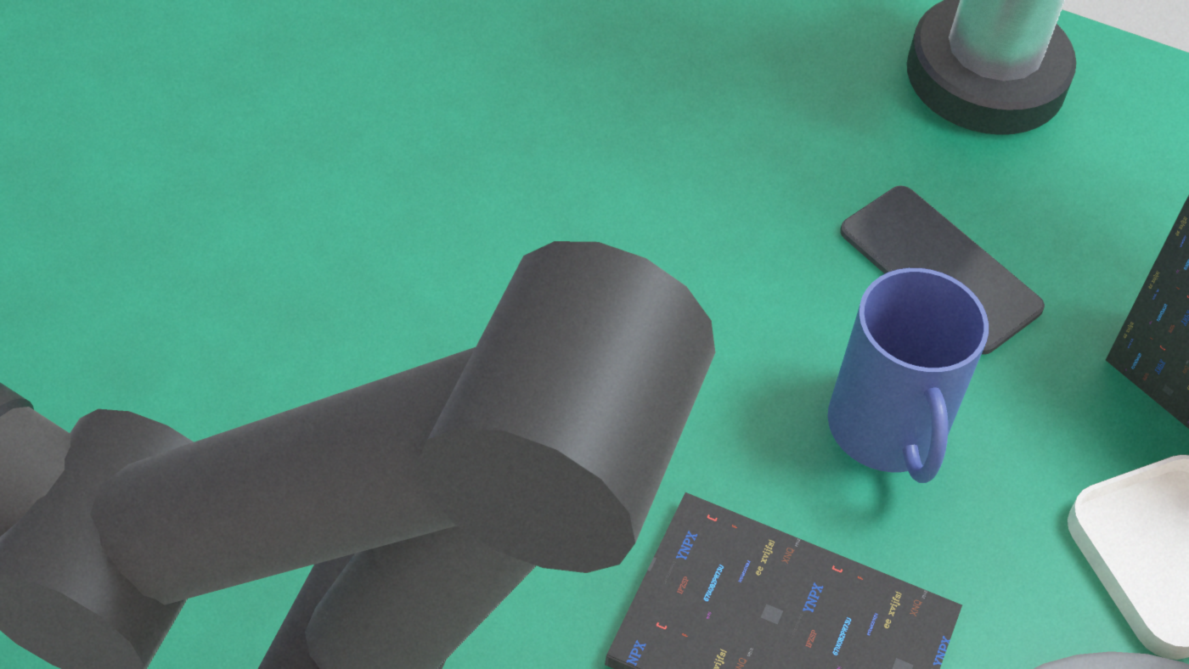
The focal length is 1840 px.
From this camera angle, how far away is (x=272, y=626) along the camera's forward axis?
3.610 ft

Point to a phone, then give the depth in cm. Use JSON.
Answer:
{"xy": [943, 249], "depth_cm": 130.4}

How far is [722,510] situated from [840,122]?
0.367 meters

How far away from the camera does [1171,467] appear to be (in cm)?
120.5

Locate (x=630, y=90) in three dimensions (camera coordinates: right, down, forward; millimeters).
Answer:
(27, -184, 1386)

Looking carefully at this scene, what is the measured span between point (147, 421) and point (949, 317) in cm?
54.8

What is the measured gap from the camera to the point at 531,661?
43.25 inches

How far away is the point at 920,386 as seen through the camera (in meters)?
1.119

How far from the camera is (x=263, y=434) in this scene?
758mm

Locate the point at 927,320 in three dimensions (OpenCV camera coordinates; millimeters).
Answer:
(216, -9, 1187)

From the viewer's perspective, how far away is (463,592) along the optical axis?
780 millimetres

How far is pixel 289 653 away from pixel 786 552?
0.353 meters

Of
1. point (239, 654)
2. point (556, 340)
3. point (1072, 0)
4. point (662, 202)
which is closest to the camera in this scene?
point (556, 340)

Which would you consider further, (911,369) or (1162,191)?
(1162,191)

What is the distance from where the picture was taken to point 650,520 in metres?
1.163

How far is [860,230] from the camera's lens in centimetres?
130.8

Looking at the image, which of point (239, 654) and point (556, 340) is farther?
point (239, 654)

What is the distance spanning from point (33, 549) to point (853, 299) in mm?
655
